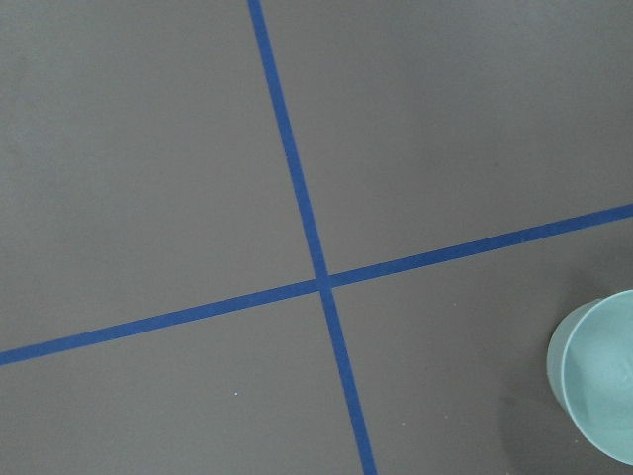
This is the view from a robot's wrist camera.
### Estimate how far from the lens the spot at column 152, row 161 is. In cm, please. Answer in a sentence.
The z-distance from the camera to the spot at column 152, row 161 is 37.6 cm.

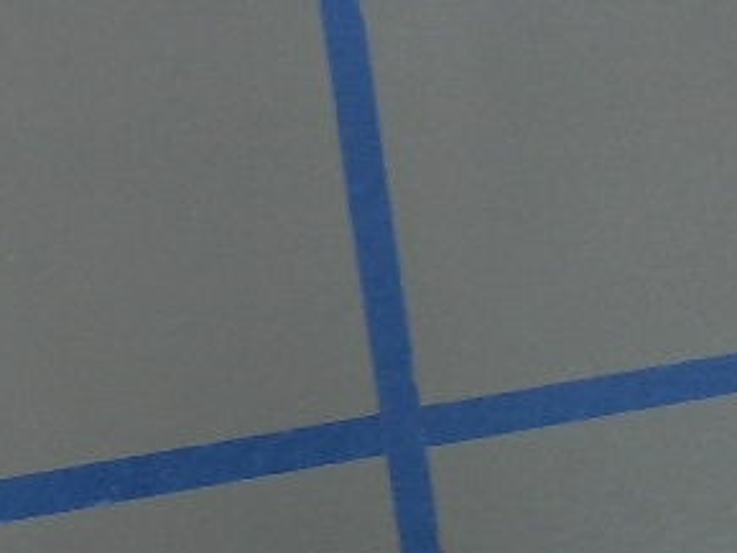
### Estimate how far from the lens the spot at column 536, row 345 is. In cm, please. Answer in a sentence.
The z-distance from the camera to the spot at column 536, row 345 is 29.8 cm.

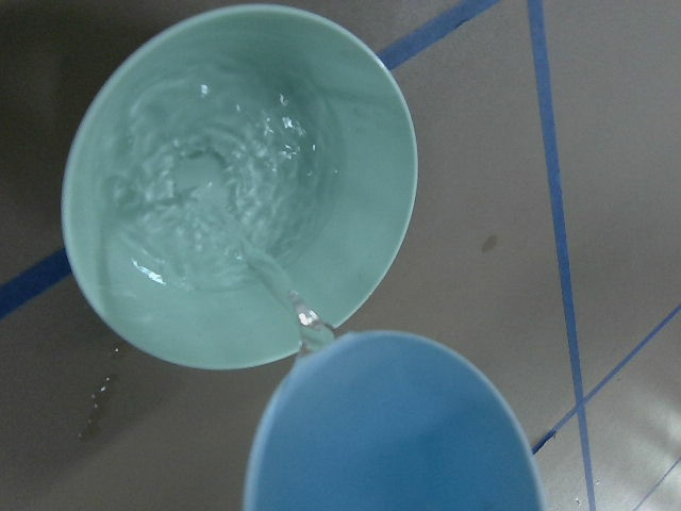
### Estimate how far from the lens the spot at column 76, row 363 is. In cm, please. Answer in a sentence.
The z-distance from the camera to the spot at column 76, row 363 is 19.4 cm.

